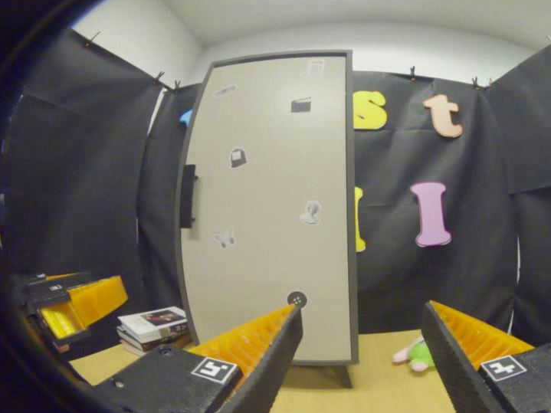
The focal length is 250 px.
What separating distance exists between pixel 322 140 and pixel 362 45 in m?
1.335

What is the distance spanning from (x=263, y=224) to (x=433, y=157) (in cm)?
88.3

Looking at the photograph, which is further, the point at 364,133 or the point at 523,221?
the point at 364,133

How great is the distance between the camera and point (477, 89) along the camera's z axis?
0.785 meters

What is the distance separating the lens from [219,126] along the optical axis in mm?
556

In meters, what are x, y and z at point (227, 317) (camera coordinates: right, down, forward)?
(-0.128, 0.281, 0.511)

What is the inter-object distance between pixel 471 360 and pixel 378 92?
4.350ft

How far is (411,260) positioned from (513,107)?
87.3 cm

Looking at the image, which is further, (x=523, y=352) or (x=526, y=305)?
(x=526, y=305)

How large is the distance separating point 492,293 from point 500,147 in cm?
76.0

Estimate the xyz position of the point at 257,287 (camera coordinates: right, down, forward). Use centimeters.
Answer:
(-4.8, 19.1, 49.8)

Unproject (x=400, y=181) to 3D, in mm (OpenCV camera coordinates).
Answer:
(535, -126, 959)

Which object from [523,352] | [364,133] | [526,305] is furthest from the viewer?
[364,133]

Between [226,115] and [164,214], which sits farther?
[164,214]

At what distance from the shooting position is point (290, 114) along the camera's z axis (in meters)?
0.522

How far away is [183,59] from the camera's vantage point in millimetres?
1489

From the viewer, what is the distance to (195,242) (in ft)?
1.764

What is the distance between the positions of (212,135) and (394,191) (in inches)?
31.03

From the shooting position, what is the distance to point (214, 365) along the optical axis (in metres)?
0.079

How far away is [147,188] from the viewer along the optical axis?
123.0 cm

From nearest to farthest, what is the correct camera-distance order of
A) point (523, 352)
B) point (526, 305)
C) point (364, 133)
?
point (523, 352)
point (526, 305)
point (364, 133)

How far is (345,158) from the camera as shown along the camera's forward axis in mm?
485

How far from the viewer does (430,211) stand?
87.9 cm
